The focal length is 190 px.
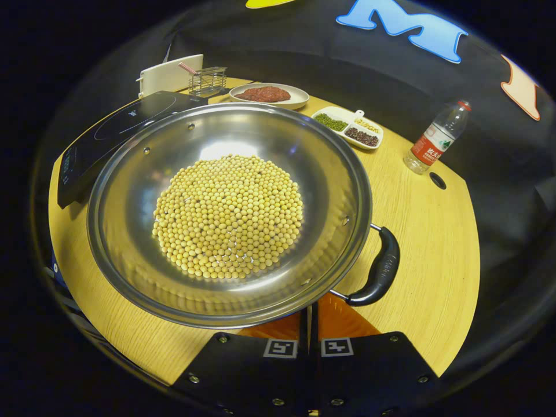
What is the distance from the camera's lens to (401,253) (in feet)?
0.67

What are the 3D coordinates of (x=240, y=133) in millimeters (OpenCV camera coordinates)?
(-53, -112, 226)

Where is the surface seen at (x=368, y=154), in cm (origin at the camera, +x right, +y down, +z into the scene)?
(17.3, -12.3, 32.1)

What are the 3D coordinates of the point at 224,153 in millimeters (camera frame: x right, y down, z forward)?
(-73, -82, 232)

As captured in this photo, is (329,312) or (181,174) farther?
(181,174)

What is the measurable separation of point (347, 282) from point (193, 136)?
276mm

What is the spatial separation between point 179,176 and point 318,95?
1.613 feet

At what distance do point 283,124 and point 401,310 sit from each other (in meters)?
0.30

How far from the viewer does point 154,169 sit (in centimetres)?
19.1

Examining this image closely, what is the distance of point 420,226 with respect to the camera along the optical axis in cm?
23.4

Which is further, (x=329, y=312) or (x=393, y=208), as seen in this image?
(x=393, y=208)

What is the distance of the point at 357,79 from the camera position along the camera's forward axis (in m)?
0.35

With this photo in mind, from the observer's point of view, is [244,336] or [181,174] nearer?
[244,336]

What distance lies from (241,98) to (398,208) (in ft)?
1.42

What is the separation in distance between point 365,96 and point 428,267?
0.49m

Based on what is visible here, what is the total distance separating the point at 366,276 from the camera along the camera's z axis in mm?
183

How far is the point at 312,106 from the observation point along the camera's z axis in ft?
1.39

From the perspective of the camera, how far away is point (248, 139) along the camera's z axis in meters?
0.23

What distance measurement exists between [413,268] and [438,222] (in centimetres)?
13.2

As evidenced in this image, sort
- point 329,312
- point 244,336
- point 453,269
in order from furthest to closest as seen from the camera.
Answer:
point 453,269, point 329,312, point 244,336

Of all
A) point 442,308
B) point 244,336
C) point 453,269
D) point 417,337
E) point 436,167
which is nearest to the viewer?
point 244,336

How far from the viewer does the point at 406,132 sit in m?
0.39

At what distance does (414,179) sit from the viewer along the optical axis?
29.8cm
